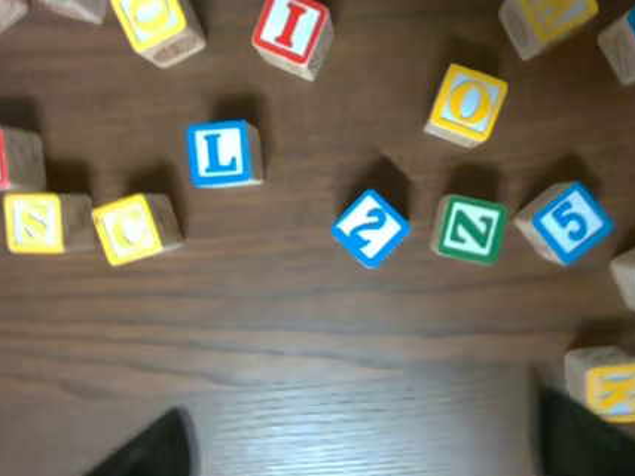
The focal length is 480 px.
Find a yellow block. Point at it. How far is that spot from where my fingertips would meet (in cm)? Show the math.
Where the fingertips would meet: at (349, 441), depth ≈ 9.5 cm
Yellow block: at (125, 226), depth ≈ 24.5 cm
Forward = object depth − fingertip depth = 24.5 − 9.5 = 15.0 cm
Right of the fingertips ≈ -11.4 cm
Down from the fingertips ≈ -5.4 cm
Straight-line distance = √(forward² + right² + down²) = √(15.0² + (-11.4)² + (-5.4)²) = 19.6 cm
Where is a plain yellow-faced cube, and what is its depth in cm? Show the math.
Pixel: (466, 110)
Edges: (437, 96), (495, 118)
Size in the image = √((495 − 437)² + (118 − 96)²) = 62 px
True size ≈ 3.0 cm
Distance from the camera = focal length × true size ÷ size in the image = 480 × 3.0 ÷ 62 = 23.2 cm
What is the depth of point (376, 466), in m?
0.287
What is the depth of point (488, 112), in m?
0.230
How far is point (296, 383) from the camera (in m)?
0.283
